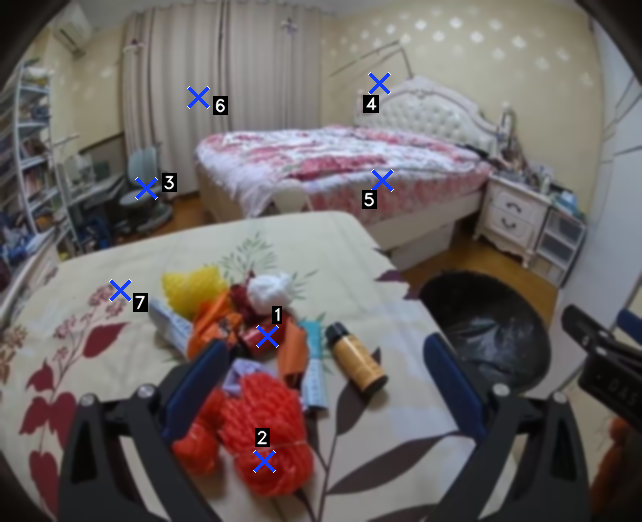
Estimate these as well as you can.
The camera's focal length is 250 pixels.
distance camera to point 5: 86 cm
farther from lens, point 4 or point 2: point 4
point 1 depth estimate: 21 cm
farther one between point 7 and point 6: point 6
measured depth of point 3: 192 cm
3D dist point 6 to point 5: 249 cm
